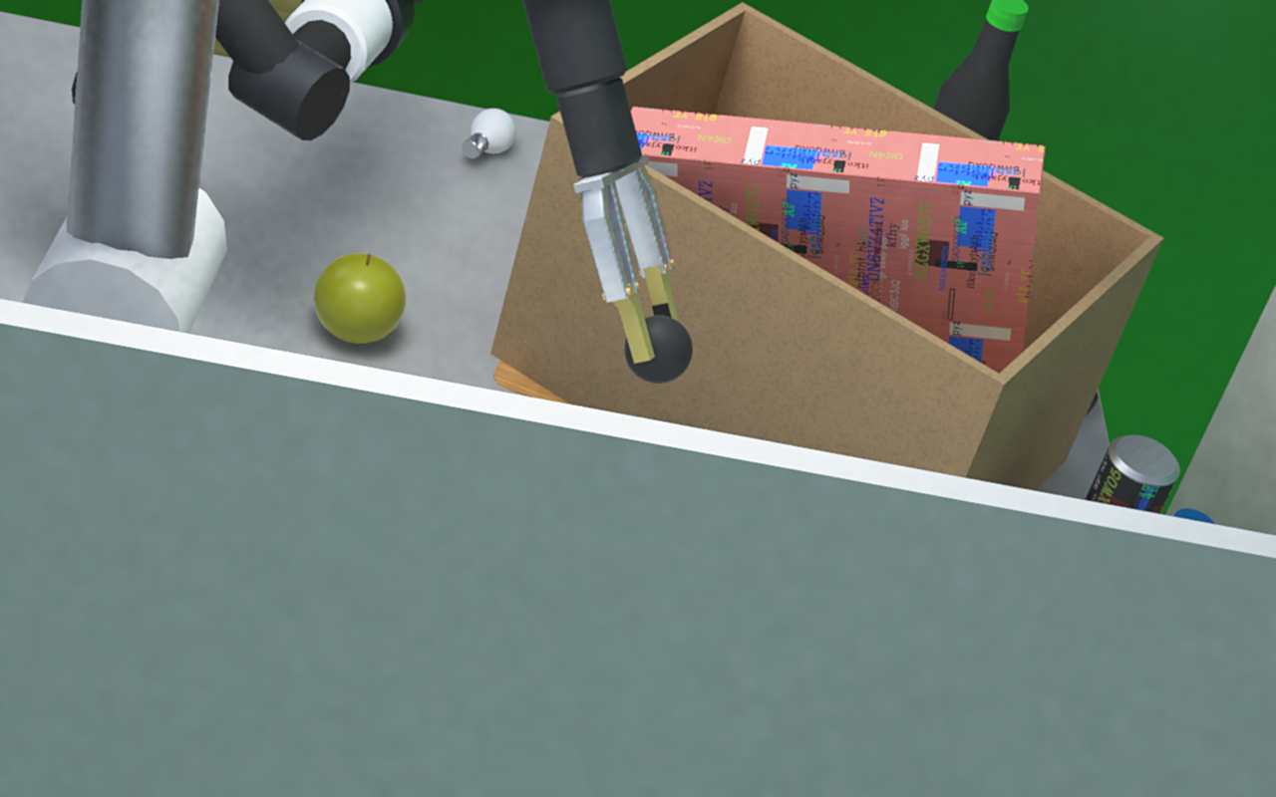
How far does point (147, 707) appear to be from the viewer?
5.303 ft

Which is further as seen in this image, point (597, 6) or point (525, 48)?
point (525, 48)

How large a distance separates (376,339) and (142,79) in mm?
468

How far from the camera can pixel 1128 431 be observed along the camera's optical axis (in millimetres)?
3392

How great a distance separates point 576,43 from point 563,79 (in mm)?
23

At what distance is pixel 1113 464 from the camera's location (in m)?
1.907

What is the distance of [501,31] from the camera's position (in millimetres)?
3776

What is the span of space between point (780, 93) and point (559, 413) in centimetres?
68.7

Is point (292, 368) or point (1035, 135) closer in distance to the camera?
point (292, 368)

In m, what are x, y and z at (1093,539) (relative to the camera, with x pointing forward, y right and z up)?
(1.527, 0.258, -0.080)

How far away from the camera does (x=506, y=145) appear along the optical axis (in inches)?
88.26

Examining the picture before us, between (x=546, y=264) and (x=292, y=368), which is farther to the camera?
(x=546, y=264)

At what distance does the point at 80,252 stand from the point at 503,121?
0.651 metres

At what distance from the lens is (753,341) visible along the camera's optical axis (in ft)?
6.222

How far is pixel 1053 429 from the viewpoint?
2.008 metres

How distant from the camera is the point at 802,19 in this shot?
3999 millimetres

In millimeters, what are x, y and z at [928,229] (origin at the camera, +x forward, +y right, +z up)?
(1895, 205, 119)
